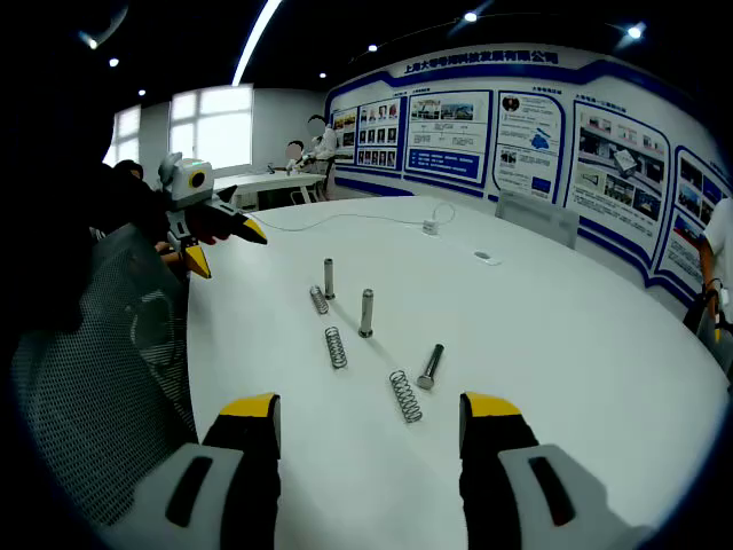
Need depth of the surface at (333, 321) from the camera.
0.302m

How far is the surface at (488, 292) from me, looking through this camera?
0.387m

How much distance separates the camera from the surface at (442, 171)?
2.460m

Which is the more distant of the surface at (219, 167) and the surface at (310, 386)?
The surface at (219, 167)

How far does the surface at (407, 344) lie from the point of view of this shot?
0.272m

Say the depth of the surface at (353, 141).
3.636m

